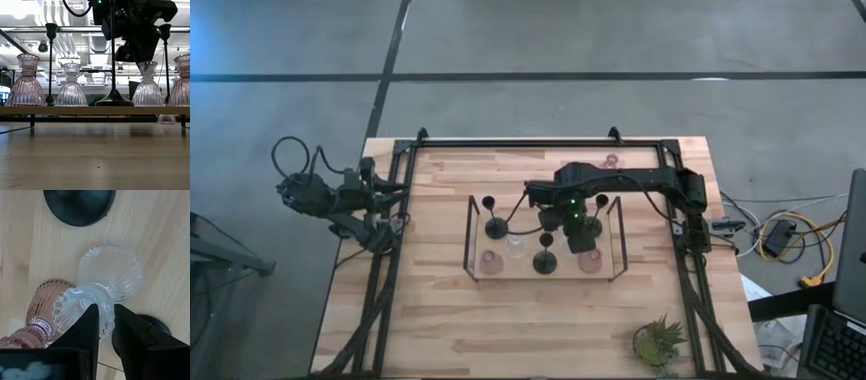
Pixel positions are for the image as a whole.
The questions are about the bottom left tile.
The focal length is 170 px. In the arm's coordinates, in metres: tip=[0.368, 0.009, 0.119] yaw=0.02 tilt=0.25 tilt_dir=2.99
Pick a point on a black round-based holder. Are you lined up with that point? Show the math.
Black round-based holder: pixel (78, 203)
Spot straight below the gripper: (120, 280)
Gap right in the picture ≈ -0.039 m
Gap up in the picture ≈ 0.074 m
Picture right, in the arm's axes = (cos(yaw), sin(yaw)) = (cos(0.02), sin(0.02)) = (1.000, 0.020)
Picture up, in the arm's axes = (-sin(yaw), cos(yaw)) = (-0.020, 1.000)
Move = gap right × picture right + gap up × picture up = -0.039 × (1.000, 0.020) + 0.074 × (-0.020, 1.000) = (-0.040, 0.073) m
Goal = tip + move = (0.368, 0.009) + (-0.040, 0.073) = (0.328, 0.082) m
Distance to move = √((-0.040)² + 0.073²) = 0.083 m
Lined up (within 0.02 m)? 0.083 ≥ 0.02, so no
